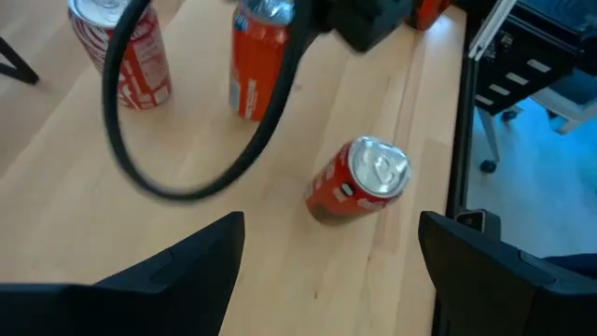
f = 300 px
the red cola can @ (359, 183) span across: 6 centimetres
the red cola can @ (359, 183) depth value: 24 centimetres
